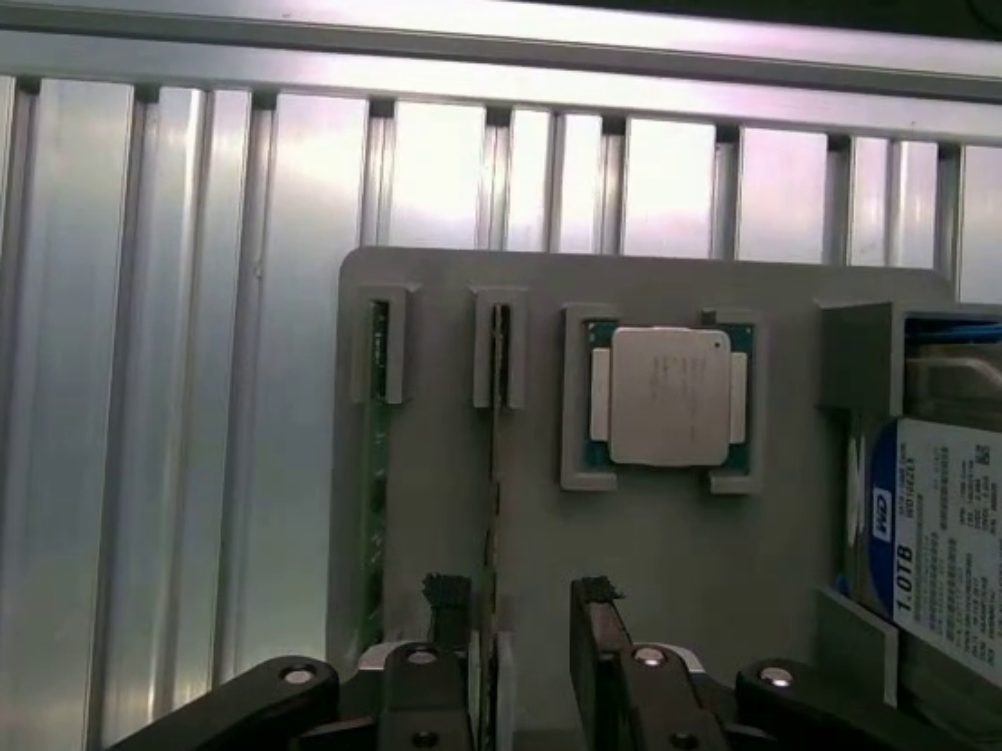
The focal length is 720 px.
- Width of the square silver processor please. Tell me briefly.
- roughly 3.7 centimetres
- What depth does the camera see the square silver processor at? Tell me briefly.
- Roughly 22.1 centimetres from the viewpoint.
